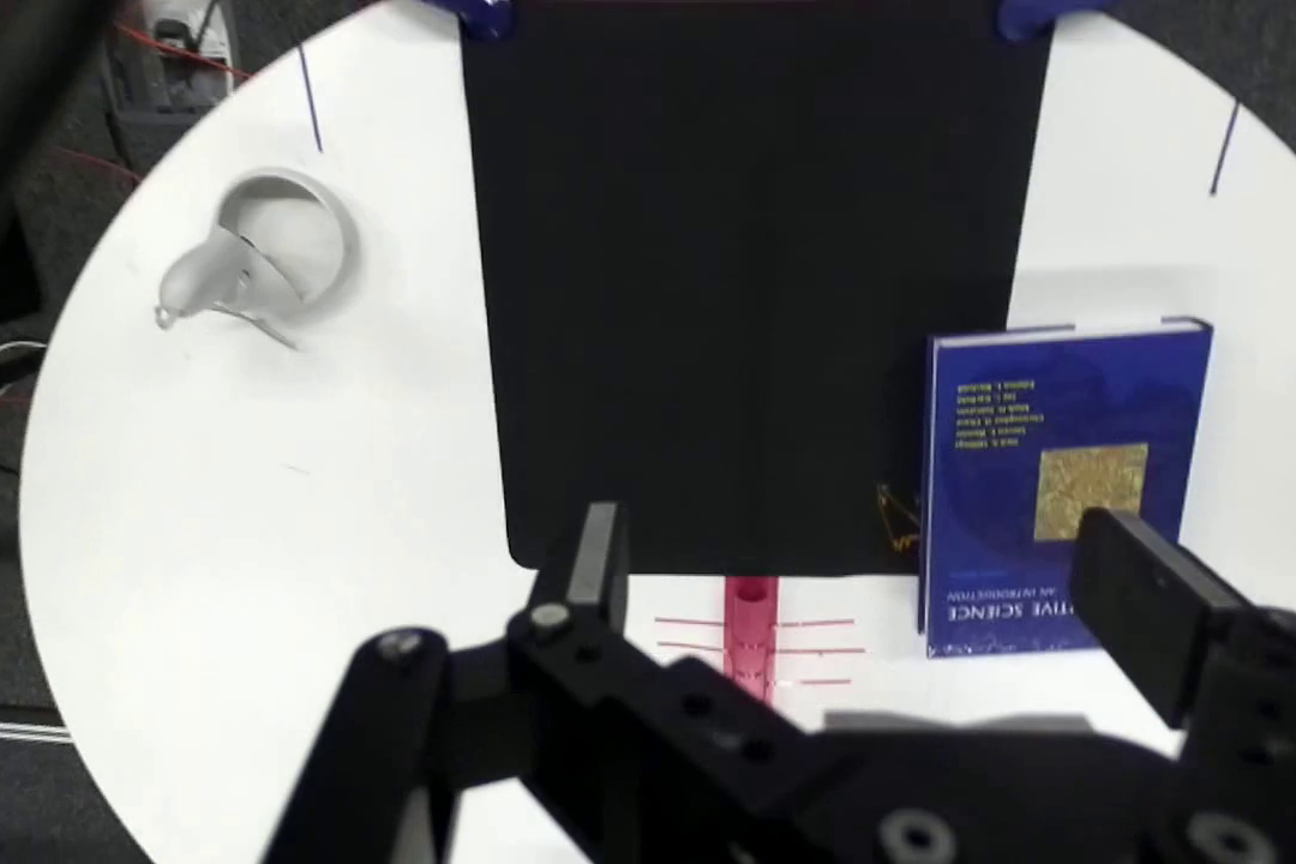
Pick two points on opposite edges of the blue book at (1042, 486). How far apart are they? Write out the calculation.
Physical size: about 18.5 cm
Endpoints: (924, 484), (1185, 490)
Size in the image = sqrt((1185 - 924)^2 + (490 - 484)^2) = 261 px
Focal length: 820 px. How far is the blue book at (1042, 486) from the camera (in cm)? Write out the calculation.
Depth = focal length * physical size / size in the image = 820 * 18.5 / 261 = 58.1 cm
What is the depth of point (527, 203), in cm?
56.0
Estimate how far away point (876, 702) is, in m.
0.72
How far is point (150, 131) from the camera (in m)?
1.28
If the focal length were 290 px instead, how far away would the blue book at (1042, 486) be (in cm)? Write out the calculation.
Depth = focal length * physical size / size in the image = 290 * 18.5 / 261 = 20.6 cm
